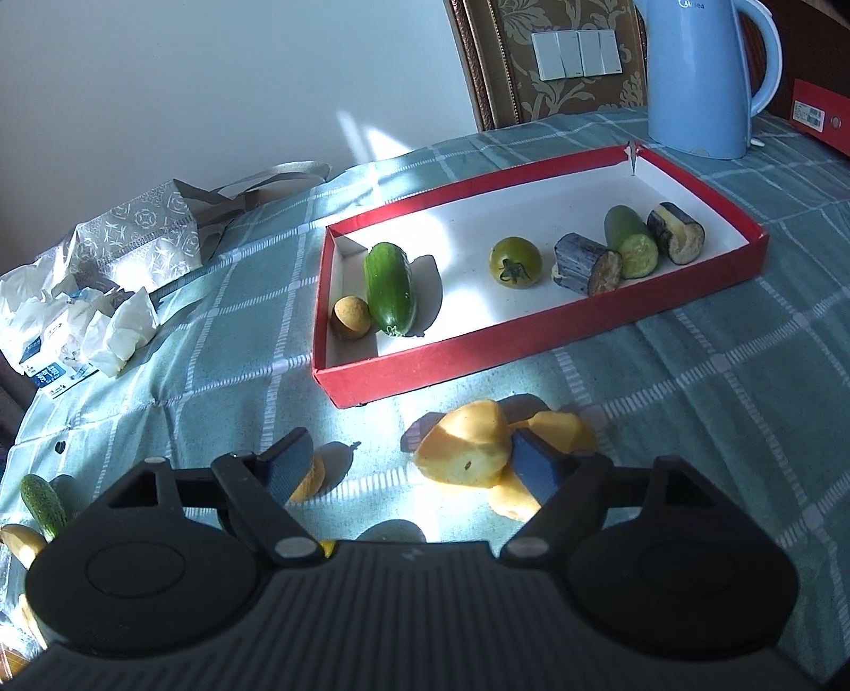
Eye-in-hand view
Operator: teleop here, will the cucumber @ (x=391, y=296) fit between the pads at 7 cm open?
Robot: yes
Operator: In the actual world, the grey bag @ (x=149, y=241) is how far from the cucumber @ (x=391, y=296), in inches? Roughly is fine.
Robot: 15 in
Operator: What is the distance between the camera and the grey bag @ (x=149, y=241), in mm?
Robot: 410 mm
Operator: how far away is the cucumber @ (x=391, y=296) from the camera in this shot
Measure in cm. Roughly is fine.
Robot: 24 cm
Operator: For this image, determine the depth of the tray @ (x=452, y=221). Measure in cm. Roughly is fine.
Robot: 34 cm
